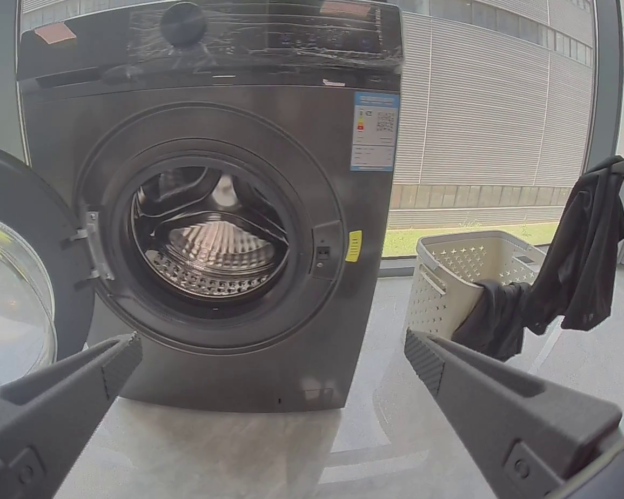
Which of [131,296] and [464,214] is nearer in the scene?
[131,296]

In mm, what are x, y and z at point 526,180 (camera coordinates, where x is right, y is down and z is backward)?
(1110, -299, -1253)

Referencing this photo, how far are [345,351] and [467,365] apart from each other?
535 mm

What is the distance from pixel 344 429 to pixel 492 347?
40.5cm

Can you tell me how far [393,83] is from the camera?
0.346 meters

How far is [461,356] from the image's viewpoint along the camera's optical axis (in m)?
0.086

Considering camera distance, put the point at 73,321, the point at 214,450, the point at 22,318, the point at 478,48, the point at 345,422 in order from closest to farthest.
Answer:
the point at 22,318 < the point at 73,321 < the point at 214,450 < the point at 345,422 < the point at 478,48

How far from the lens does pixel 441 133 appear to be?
107.2cm

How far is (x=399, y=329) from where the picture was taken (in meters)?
0.990

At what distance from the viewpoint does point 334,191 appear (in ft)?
1.350

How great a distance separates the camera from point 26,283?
252 mm

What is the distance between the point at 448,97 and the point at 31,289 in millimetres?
1360

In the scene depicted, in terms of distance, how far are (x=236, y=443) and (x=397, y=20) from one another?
0.875 m

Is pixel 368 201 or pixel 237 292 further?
pixel 237 292

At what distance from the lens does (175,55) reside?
0.276 meters

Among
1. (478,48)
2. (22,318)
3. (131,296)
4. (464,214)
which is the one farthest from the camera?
(464,214)

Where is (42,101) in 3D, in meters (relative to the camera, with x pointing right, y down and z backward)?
(-0.406, -0.209, -0.267)

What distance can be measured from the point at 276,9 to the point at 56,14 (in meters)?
1.203

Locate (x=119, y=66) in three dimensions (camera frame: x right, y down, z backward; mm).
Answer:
(-252, -237, -266)

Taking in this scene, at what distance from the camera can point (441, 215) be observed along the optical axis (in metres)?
1.266

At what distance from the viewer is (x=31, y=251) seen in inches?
11.15

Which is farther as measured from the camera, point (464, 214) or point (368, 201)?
point (464, 214)

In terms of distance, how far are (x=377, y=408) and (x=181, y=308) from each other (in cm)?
56.5
